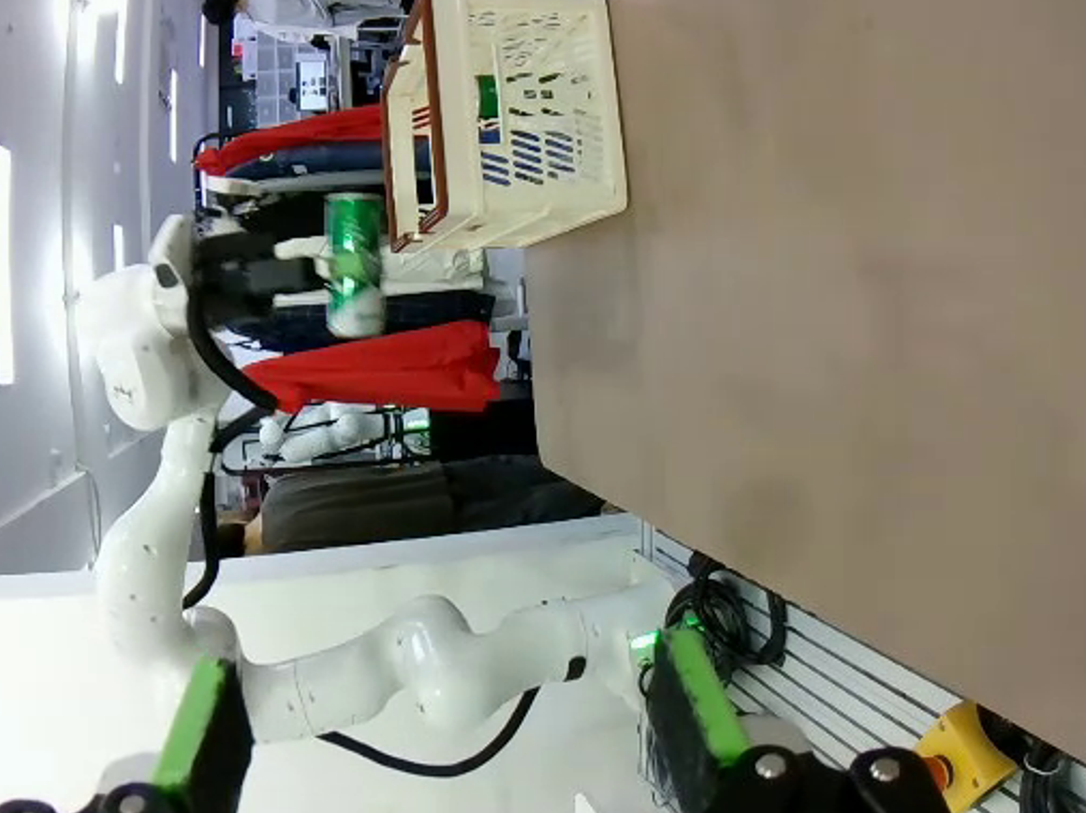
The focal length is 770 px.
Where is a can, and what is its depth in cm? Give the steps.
Pixel: (353, 213)
Edge pixels: (356, 194), (356, 337)
Size in the image = 337 − 194 = 143 px
Physical size ≈ 13.6 cm
Depth = focal length × physical size ÷ size in the image = 770 × 13.6 ÷ 143 = 73.2 cm
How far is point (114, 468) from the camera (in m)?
4.929
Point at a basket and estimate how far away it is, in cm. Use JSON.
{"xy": [501, 76], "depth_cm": 74.0}
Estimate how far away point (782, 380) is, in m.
0.563
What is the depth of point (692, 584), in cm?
96.3
